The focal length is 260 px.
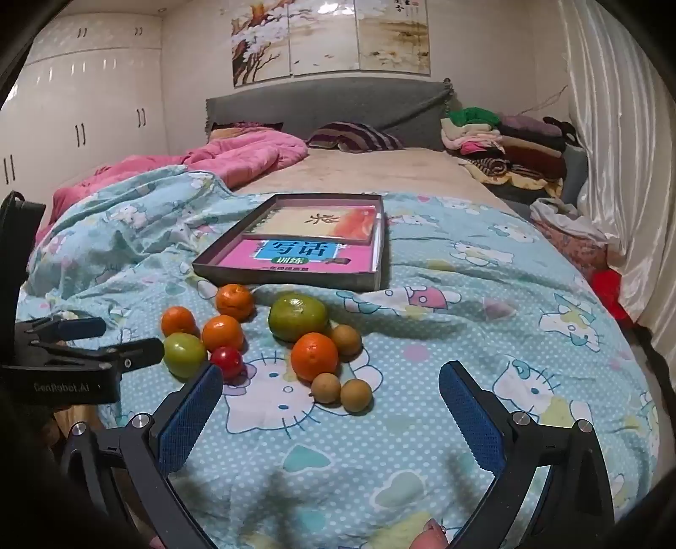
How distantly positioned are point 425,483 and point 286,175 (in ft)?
3.059

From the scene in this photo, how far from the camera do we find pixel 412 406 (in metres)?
0.167

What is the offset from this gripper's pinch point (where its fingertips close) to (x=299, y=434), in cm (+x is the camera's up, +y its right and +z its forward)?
(-6.2, -2.4, 2.8)

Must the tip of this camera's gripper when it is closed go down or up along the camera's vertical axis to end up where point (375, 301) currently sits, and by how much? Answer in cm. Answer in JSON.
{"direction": "up", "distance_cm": 2.5}

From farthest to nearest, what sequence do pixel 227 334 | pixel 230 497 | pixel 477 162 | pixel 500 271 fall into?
pixel 477 162 → pixel 500 271 → pixel 227 334 → pixel 230 497

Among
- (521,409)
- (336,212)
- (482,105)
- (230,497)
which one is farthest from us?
(482,105)

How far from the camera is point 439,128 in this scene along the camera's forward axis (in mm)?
1637

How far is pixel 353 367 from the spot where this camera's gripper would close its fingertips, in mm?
83

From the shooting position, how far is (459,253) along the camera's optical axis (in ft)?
1.099

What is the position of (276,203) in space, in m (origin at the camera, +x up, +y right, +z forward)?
(0.182, -0.121, 0.525)

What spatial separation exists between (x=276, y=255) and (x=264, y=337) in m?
0.151

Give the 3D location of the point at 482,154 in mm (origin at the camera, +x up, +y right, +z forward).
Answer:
(834, 918, 1259)

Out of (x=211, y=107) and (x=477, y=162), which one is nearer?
(x=477, y=162)

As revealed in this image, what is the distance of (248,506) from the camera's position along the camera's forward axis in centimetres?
11.0

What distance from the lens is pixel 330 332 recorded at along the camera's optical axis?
233mm

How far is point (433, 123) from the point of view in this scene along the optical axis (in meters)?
1.628

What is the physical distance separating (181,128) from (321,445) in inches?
123.83

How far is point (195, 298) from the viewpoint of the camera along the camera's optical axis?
0.919 feet

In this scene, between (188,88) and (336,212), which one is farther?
(188,88)

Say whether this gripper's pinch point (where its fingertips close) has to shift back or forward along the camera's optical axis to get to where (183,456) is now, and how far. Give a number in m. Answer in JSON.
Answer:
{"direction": "back", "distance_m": 0.066}

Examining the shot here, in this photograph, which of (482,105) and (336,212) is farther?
(482,105)

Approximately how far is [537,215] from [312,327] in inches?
59.11

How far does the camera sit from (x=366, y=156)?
47.42 inches

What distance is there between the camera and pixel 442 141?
1.685 m

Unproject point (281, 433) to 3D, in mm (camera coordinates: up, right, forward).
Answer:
(-98, -36, 157)

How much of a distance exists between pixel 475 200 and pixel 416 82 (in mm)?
1701

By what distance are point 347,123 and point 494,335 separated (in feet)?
5.614
